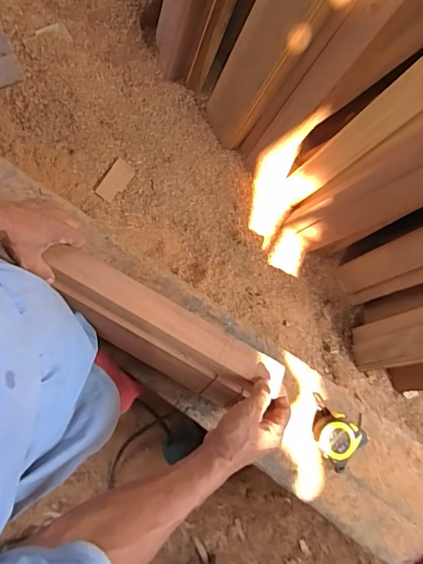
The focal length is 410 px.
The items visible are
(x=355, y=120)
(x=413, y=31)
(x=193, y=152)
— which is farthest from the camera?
(x=193, y=152)

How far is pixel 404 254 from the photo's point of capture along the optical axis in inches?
34.18

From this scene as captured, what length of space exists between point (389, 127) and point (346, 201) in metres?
0.166

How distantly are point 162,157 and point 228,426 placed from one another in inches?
24.97

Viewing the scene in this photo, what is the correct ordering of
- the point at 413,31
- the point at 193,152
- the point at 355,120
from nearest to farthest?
the point at 413,31
the point at 355,120
the point at 193,152

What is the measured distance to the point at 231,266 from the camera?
989mm

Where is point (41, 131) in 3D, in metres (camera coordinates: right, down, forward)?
(-0.383, -0.350, 0.860)

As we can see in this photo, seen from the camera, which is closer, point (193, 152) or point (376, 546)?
point (376, 546)

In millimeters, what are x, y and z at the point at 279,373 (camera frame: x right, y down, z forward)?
(98, 114, 632)

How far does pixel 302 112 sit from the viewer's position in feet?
2.605

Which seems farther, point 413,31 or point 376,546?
point 376,546

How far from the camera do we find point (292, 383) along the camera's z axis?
0.760 meters

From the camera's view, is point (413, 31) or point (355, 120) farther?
point (355, 120)

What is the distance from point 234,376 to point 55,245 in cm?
31.8

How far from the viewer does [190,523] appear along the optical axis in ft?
4.294

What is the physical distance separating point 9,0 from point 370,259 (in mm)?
1002

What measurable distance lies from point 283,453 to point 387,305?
465 mm

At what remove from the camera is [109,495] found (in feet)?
1.587

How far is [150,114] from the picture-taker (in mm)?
930

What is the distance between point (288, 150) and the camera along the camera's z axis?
3.200ft

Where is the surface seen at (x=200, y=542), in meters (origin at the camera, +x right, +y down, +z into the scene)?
(-0.030, 0.657, 1.290)

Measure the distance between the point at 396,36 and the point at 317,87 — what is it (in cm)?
15.7

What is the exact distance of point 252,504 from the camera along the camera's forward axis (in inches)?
51.42
